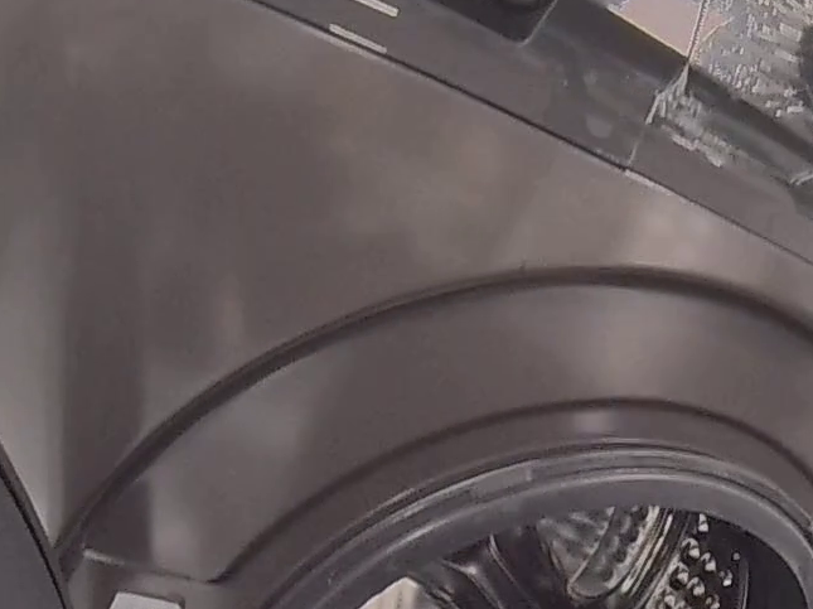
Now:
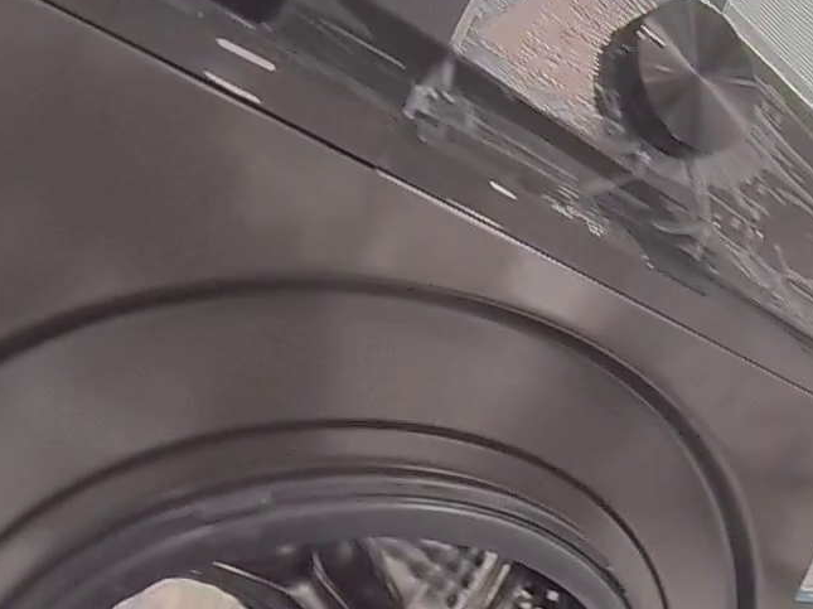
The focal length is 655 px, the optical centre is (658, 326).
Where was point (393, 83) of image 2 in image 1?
[632, 89]
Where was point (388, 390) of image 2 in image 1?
[626, 371]
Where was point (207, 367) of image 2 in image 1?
[468, 360]
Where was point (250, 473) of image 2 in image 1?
[506, 455]
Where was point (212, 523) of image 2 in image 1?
[473, 504]
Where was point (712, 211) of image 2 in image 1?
out of view
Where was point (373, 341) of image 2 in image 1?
[614, 327]
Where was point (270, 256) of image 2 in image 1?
[528, 254]
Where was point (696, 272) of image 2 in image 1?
out of view
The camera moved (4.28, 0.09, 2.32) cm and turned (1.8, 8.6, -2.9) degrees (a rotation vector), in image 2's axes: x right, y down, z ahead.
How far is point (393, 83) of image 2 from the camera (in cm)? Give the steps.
In image 1: (632, 89)
Lens distortion: too large to triangulate
Depth ≈ 17.8 cm
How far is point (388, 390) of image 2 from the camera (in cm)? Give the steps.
In image 1: (626, 371)
Lens distortion: too large to triangulate
Depth ≈ 21.2 cm
